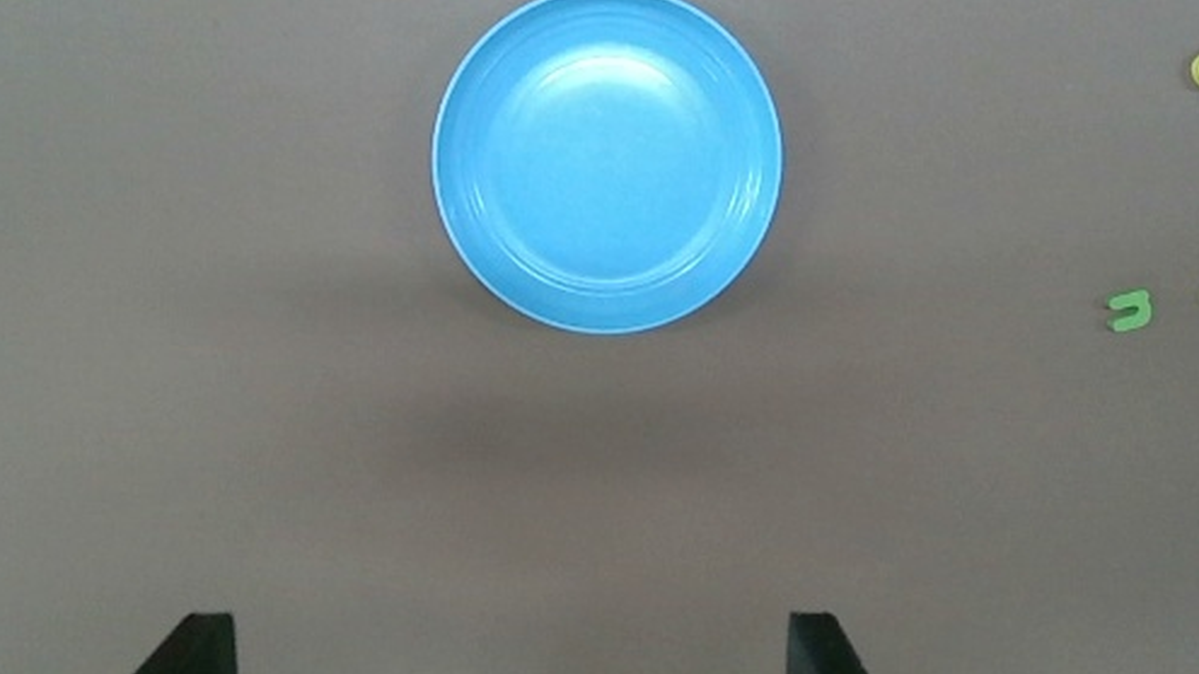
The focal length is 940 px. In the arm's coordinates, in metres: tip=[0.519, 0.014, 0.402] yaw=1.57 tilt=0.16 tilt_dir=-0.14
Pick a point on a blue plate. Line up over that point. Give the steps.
Blue plate: pixel (605, 148)
Spot straight below the gripper: (570, 216)
Offset right in the picture ≈ 0.021 m
Offset up in the picture ≈ 0.039 m
Picture right, in the arm's axes = (cos(yaw), sin(yaw)) = (cos(1.57), sin(1.57)) = (0.001, 1.000)
Picture up, in the arm's axes = (-sin(yaw), cos(yaw)) = (-1.000, 0.001)
Move = offset right × picture right + offset up × picture up = 0.021 × (0.001, 1.000) + 0.039 × (-1.000, 0.001) = (-0.039, 0.021) m
Goal = tip + move = (0.519, 0.014) + (-0.039, 0.021) = (0.480, 0.035) m
Length of the move = √((-0.039)² + 0.021²) = 0.044 m
Lined up to begin with (within 0.02 m)? 0.044 ≥ 0.02, so no
